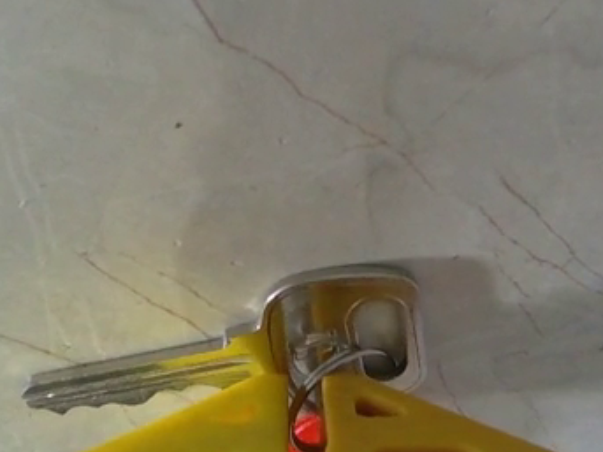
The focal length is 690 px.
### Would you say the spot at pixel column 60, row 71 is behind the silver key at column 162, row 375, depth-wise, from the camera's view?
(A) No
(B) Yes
(A)

